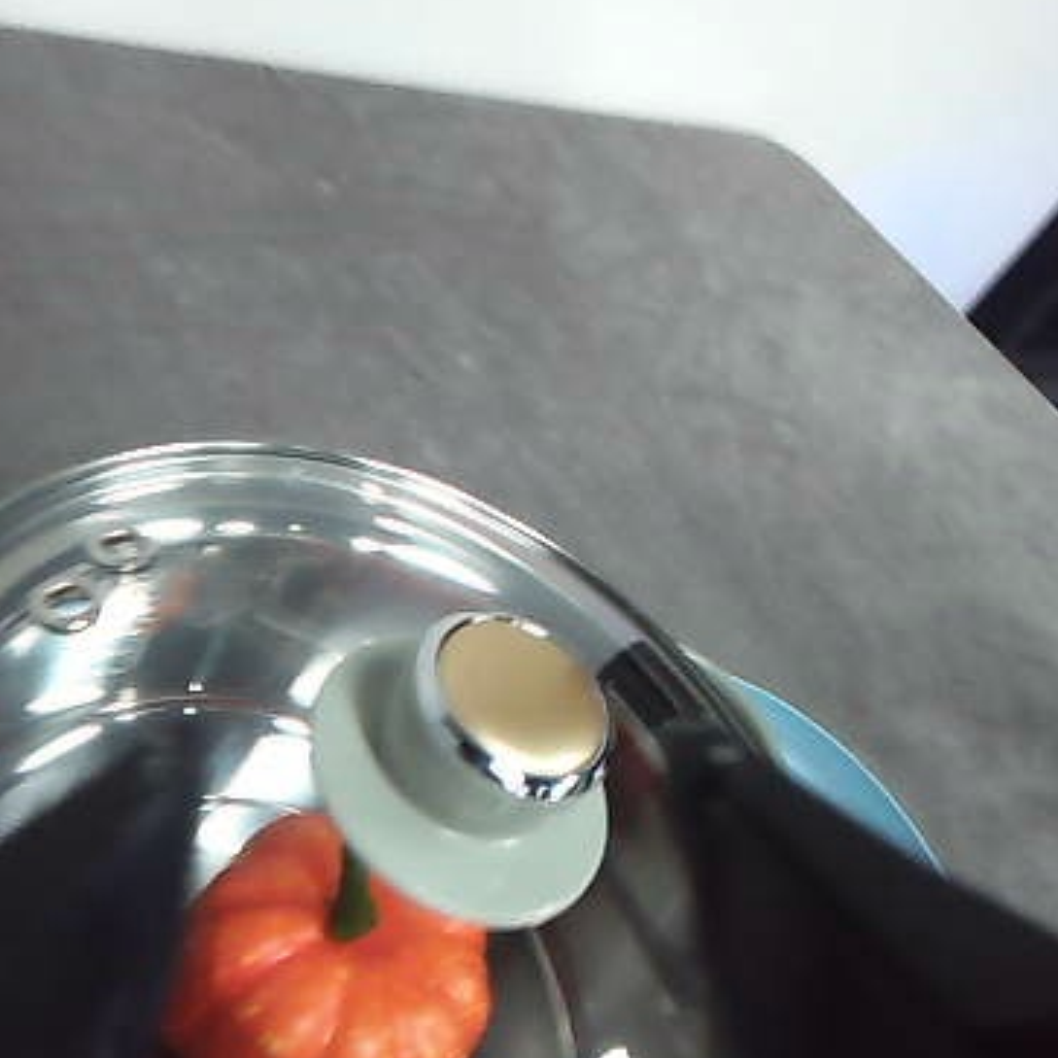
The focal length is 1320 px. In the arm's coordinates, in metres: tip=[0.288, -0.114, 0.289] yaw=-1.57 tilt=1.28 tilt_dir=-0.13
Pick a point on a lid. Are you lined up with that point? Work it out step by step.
Lid: pixel (217, 636)
Where the gripper would land if it went straight down: below the picture
Gap right in the picture ~ 0.006 m
Gap up in the picture ~ 0.176 m
Picture right, in the arm's axes = (cos(yaw), sin(yaw)) = (cos(-1.57), sin(-1.57)) = (0.001, -1.000)
Picture up, in the arm's axes = (-sin(yaw), cos(yaw)) = (1.000, 0.001)
Move = gap right * picture right + gap up * picture up = 0.006 * (0.001, -1.000) + 0.176 * (1.000, 0.001) = (0.176, -0.006) m
Goal = tip + move = (0.288, -0.114) + (0.176, -0.006) = (0.464, -0.120) m
Distance to move = sqrt(0.176**2 + (-0.006)**2) = 0.176 m
Lined up (within 0.02 m)? 0.176 >= 0.02, so no
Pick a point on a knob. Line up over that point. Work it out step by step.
Knob: pixel (476, 756)
Where the gripper would land if it went straight down: below the picture
Gap right in the picture ~ 0.043 m
Gap up in the picture ~ 0.078 m
Picture right, in the arm's axes = (cos(yaw), sin(yaw)) = (cos(-1.57), sin(-1.57)) = (0.001, -1.000)
Picture up, in the arm's axes = (-sin(yaw), cos(yaw)) = (1.000, 0.001)
Move = gap right * picture right + gap up * picture up = 0.043 * (0.001, -1.000) + 0.078 * (1.000, 0.001) = (0.078, -0.043) m
Goal = tip + move = (0.288, -0.114) + (0.078, -0.043) = (0.366, -0.157) m
Distance to move = sqrt(0.078**2 + (-0.043)**2) = 0.089 m
Lined up before moving (within 0.02 m)? 0.089 >= 0.02, so no
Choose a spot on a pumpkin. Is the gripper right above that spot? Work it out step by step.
Pumpkin: pixel (333, 998)
Where the gripper would land if it went straight down: below the picture
Gap right in the picture ~ 0.047 m
Gap up in the picture ~ 0.076 m
Picture right, in the arm's axes = (cos(yaw), sin(yaw)) = (cos(-1.57), sin(-1.57)) = (0.001, -1.000)
Picture up, in the arm's axes = (-sin(yaw), cos(yaw)) = (1.000, 0.001)
Move = gap right * picture right + gap up * picture up = 0.047 * (0.001, -1.000) + 0.076 * (1.000, 0.001) = (0.076, -0.047) m
Goal = tip + move = (0.288, -0.114) + (0.076, -0.047) = (0.364, -0.161) m
Distance to move = sqrt(0.076**2 + (-0.047)**2) = 0.089 m
Lined up (within 0.02 m)? 0.089 >= 0.02, so no
